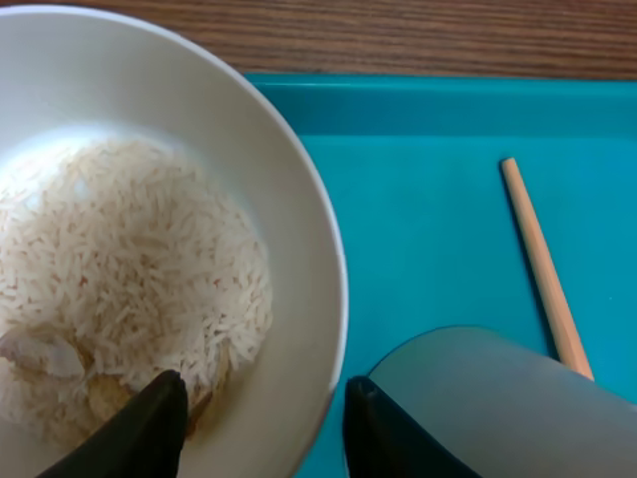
1. If the gripper moves 80 mm in the direction it points, is it still short of the white bowl @ (7, 77), or not? True or false?
false
2. Given the gripper's current pointing direction, how far ahead of the fingertips is the teal tray @ (408, 138) (millimeters)?
about 69 mm
3. Relative to the hand, does the teal tray @ (408, 138) fall on the left or right?
right
